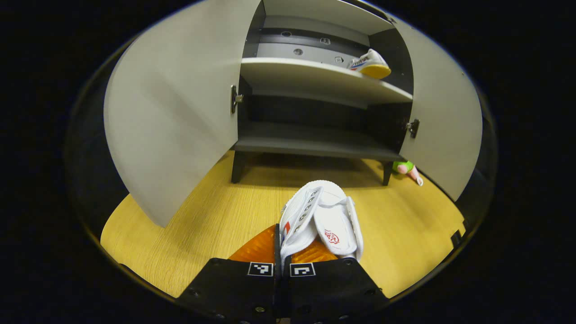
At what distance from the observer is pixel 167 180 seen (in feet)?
0.32

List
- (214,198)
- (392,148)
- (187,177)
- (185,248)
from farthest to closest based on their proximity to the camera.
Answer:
(392,148) > (214,198) > (185,248) > (187,177)

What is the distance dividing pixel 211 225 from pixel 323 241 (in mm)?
218

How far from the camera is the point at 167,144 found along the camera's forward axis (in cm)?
9.4

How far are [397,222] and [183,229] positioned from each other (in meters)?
0.45

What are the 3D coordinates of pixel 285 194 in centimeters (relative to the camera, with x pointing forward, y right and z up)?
(31.7, -0.2, -8.1)

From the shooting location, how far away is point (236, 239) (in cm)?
20.1

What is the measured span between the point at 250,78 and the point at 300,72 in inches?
5.27

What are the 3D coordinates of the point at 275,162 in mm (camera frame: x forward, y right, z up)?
(444, -36, 1)

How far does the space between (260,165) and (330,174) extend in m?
0.21

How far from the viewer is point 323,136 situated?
1.200 ft

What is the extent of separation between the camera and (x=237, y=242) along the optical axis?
19.6 cm

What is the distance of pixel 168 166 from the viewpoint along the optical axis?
9.8cm

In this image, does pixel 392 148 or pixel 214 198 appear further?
pixel 392 148

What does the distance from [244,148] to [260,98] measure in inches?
10.94

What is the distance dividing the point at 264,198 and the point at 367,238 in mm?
234

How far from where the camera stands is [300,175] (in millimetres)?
390

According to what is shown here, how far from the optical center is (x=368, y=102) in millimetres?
418

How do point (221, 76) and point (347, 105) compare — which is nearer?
point (221, 76)

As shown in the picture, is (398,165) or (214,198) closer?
(214,198)

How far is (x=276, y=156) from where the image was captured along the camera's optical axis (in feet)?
1.58

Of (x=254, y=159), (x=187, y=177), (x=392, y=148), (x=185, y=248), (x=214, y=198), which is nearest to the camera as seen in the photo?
(x=187, y=177)

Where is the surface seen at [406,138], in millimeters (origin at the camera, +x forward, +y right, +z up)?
(276, 315, 72)
